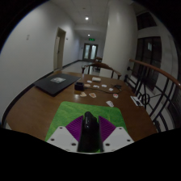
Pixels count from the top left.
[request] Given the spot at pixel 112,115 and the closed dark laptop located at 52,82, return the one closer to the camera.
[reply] the spot at pixel 112,115
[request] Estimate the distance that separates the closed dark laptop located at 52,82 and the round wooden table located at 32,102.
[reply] about 19.8 cm
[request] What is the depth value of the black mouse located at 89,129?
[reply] about 10.8 cm
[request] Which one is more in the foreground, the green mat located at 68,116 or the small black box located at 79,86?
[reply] the green mat
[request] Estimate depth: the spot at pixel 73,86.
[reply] about 42.6 cm
